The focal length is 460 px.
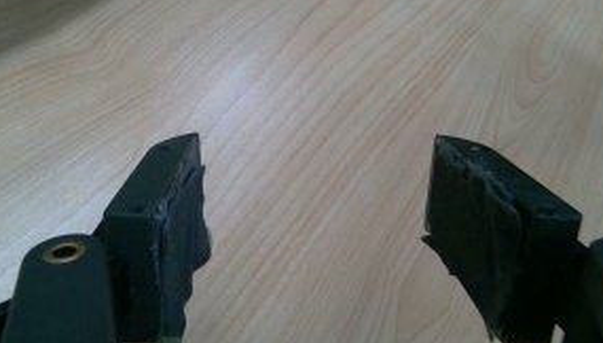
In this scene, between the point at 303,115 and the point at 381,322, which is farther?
the point at 303,115

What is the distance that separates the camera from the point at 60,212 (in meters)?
0.16

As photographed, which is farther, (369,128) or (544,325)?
(369,128)

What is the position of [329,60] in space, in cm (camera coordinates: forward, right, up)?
(24.1, 1.4, 5.8)

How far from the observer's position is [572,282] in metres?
0.07

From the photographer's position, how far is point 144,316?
2.95 inches

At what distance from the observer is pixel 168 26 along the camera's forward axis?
0.693ft

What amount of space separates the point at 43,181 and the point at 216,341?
85 millimetres

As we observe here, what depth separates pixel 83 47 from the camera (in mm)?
189

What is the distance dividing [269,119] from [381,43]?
3.67 inches

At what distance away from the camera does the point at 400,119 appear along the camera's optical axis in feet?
0.80

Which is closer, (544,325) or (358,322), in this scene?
(544,325)

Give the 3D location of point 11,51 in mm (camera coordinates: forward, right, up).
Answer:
(176, -117, 48)

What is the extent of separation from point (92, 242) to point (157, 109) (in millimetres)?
129

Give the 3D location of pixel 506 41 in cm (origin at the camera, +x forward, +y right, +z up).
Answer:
(31.2, 13.6, 8.7)

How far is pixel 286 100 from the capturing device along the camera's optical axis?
0.22 m

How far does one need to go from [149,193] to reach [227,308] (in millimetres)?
101

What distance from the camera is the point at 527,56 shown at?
0.31m

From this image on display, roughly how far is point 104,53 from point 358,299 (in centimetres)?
14.9

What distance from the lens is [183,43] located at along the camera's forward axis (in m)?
0.21

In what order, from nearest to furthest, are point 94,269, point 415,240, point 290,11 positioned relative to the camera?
point 94,269 < point 415,240 < point 290,11

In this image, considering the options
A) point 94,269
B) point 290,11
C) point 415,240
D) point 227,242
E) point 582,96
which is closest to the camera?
point 94,269

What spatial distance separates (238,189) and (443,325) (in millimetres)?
104
